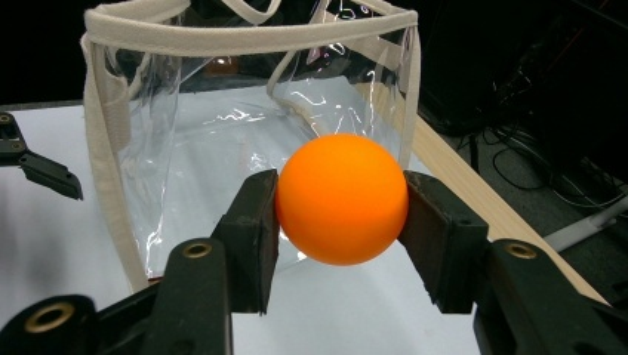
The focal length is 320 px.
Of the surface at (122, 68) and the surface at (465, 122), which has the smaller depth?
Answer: the surface at (122, 68)
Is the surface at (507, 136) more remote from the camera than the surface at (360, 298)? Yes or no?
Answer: yes
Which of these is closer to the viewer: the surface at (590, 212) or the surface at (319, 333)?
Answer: the surface at (319, 333)
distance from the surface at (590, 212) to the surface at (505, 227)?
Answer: 140.1 cm
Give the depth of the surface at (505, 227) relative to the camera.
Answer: 41.1 cm
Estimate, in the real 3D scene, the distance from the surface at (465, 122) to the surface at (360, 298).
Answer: 147.9 cm
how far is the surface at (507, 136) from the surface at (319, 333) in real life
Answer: 175.7 cm
